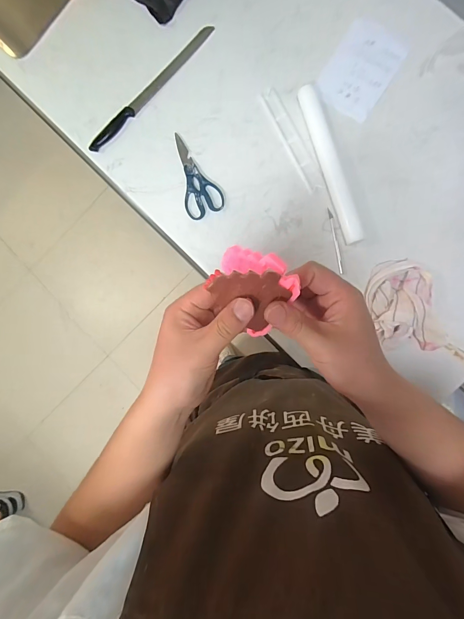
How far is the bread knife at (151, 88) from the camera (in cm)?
65.5
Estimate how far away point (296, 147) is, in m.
0.616
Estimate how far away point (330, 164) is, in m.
0.592
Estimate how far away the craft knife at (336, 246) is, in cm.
61.5
